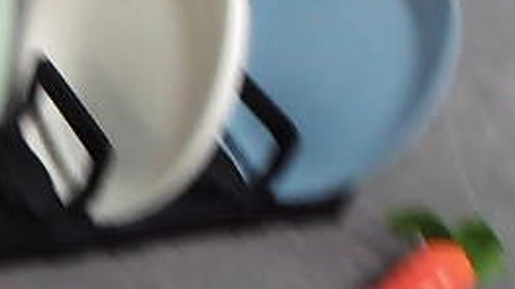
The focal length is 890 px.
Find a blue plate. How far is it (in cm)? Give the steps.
Pixel: (354, 6)
Edges: (254, 79), (458, 35)
Apparent size = √((458 − 254)² + (79 − 35)²) = 209 px
Real size ≈ 14.6 cm
Depth = focal length × real size ÷ apparent size = 890 × 14.6 ÷ 209 = 62.2 cm
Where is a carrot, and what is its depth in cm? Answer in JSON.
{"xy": [433, 282], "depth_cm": 56.5}
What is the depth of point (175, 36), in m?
0.496
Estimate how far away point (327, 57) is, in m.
0.615
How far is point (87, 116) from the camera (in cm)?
50.5
